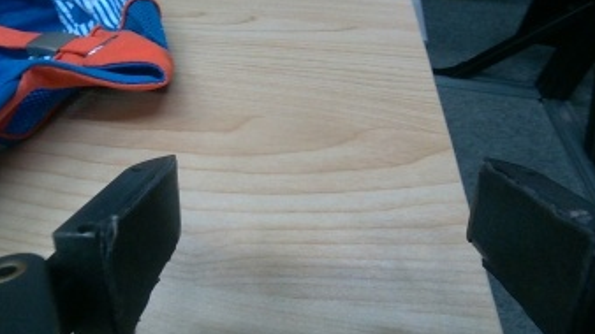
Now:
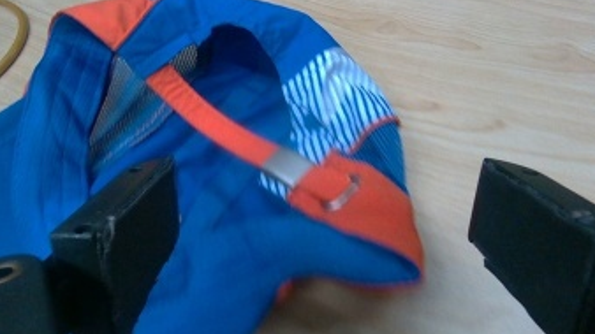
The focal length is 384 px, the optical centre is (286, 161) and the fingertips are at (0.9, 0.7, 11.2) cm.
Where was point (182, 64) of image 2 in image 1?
out of view
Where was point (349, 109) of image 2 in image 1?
out of view
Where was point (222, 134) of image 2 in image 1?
out of view
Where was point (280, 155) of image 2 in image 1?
[45, 37]
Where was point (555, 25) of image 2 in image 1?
out of view
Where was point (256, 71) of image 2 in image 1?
[33, 3]
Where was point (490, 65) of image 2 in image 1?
out of view
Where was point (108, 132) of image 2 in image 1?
out of view
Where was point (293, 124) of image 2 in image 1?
[62, 19]
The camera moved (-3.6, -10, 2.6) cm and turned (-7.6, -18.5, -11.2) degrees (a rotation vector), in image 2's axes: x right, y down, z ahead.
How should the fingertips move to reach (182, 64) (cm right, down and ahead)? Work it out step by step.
Match in image 1: out of view, so can't triangulate
Depth ≈ 21.0 cm
Right of the camera = (x − centre x) × depth ÷ focal length = (182 − 286) × 21.0 ÷ 384 = -5.7 cm
Down from the camera = (y − centre y) × depth ÷ focal length = (64 − 161) × 21.0 ÷ 384 = -5.3 cm
From the fingertips = (right, down, depth) − fingertips = (-5.7, -5.3, 21.0) − (0.9, 0.7, 11.2) = (-6.6, -6.0, 9.8) cm
Between the fingers? no
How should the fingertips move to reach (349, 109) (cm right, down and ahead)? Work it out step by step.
Match in image 1: out of view, so can't triangulate
Depth ≈ 17.6 cm
Right of the camera = (x − centre x) × depth ÷ focal length = (349 − 286) × 17.6 ÷ 384 = 2.9 cm
Down from the camera = (y − centre y) × depth ÷ focal length = (109 − 161) × 17.6 ÷ 384 = -2.4 cm
From the fingertips = (right, down, depth) − fingertips = (2.9, -2.4, 17.6) − (0.9, 0.7, 11.2) = (2.0, -3.1, 6.4) cm
Between the fingers? no
